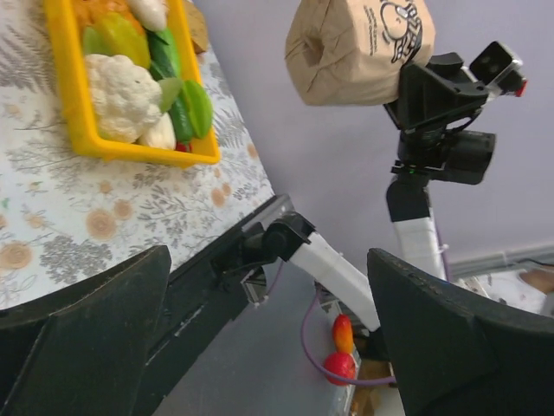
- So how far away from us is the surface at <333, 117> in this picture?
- 80.4 cm.
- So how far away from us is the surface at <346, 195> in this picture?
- 86.2 cm.
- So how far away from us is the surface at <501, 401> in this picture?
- 6.6 cm.
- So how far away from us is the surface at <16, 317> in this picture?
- 6.7 cm.
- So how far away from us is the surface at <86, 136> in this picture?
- 39.8 cm.
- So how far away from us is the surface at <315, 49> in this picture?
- 32.8 cm.
